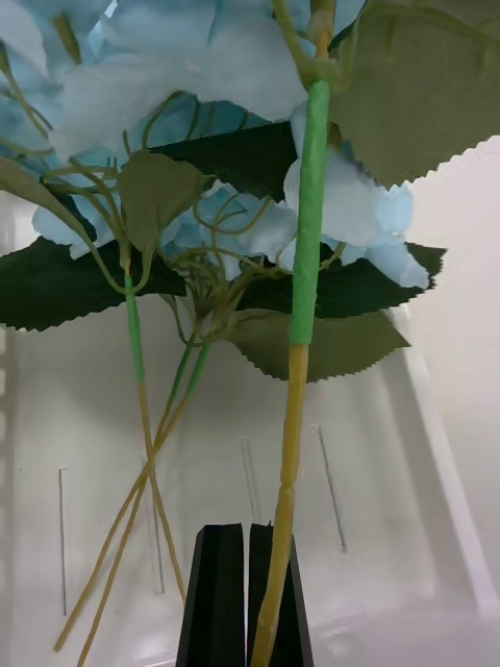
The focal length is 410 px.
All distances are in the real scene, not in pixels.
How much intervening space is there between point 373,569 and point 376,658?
45 millimetres

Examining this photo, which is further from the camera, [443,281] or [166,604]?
[443,281]

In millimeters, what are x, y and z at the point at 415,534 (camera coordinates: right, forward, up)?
(104, 251, -125)

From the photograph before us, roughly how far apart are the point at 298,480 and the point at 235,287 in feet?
0.414

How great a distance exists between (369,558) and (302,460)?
0.069 m

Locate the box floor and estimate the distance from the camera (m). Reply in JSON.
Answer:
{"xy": [416, 438], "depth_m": 0.256}

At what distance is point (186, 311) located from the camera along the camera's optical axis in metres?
0.281

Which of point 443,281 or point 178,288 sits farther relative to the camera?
point 443,281

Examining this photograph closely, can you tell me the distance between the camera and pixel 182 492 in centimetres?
24.2

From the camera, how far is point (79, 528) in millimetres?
228

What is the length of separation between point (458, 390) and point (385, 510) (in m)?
0.106

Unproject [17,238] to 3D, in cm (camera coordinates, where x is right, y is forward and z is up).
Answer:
(-16.0, 28.2, 6.7)

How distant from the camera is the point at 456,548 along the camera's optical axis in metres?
0.229

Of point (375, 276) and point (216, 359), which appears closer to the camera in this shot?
point (375, 276)

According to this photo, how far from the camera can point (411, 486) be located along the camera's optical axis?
0.259 m

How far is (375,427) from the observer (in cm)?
27.1

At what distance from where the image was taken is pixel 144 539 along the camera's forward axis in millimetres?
231

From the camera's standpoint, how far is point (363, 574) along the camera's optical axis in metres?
0.239

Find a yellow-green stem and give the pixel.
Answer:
(294,418)
